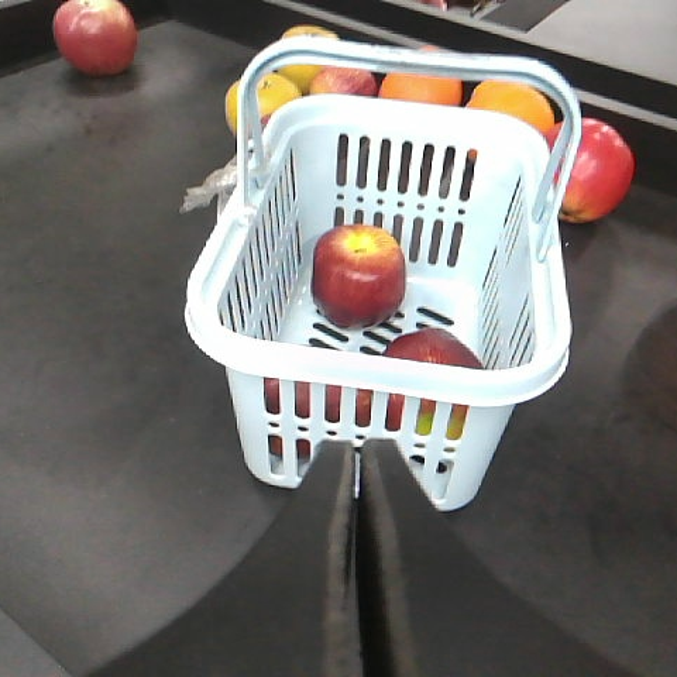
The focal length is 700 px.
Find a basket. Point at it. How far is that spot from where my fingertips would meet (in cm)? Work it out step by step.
Where the fingertips would meet: at (359, 493), depth ≈ 12.0 cm
Basket: at (374, 373), depth ≈ 31.9 cm
Ahead = object depth − fingertip depth = 31.9 − 12.0 = 19.9 cm
Right of the fingertips ≈ 0.7 cm
Down from the fingertips ≈ -0.5 cm
Straight-line distance = √(ahead² + right² + down²) = √(19.9² + 0.7² + (-0.5)²) = 19.9 cm
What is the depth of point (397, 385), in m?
0.320
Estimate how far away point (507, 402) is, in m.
0.319
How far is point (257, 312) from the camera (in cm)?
43.4
